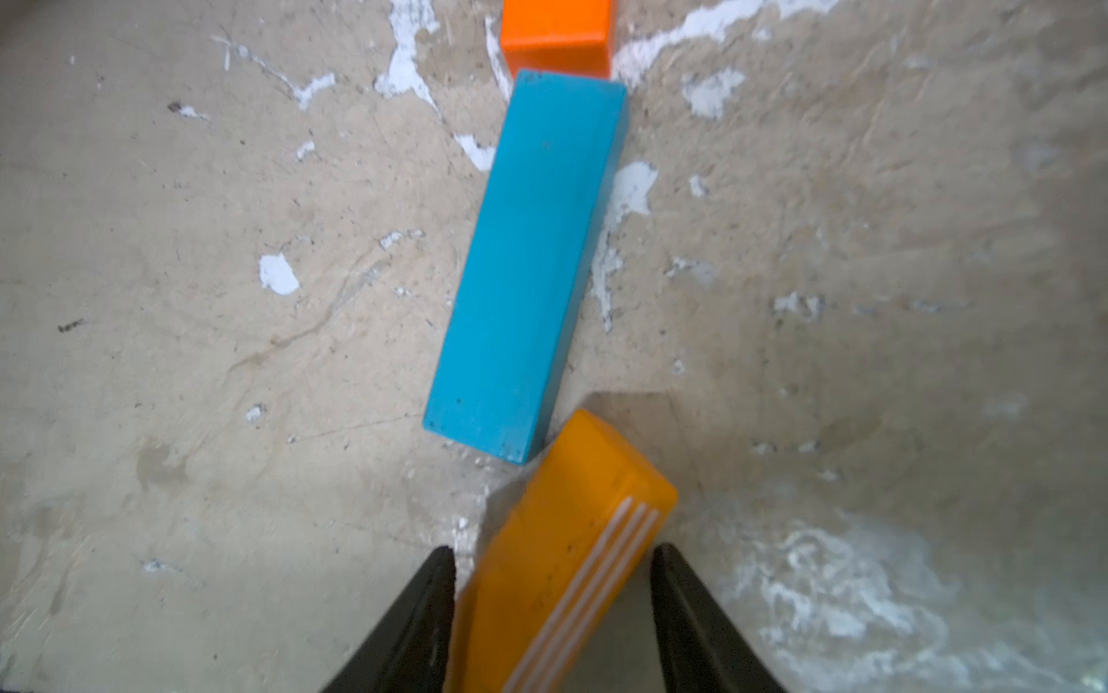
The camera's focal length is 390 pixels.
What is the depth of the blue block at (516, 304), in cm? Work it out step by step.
Physical size ≈ 8.9 cm
Edge pixels: (478, 448), (578, 77)
Size in the image = √((578 − 478)² + (448 − 77)²) = 384 px
Depth = focal length × physical size / size in the image = 390 × 8.9 / 384 = 9.0 cm
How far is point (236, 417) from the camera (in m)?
0.128
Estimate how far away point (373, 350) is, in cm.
12.0
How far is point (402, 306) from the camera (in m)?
0.119
